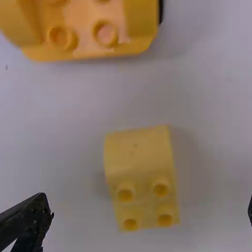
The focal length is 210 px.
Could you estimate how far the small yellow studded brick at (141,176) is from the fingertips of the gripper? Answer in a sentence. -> The small yellow studded brick at (141,176) sits 0.015 meters from the gripper's fingertips.
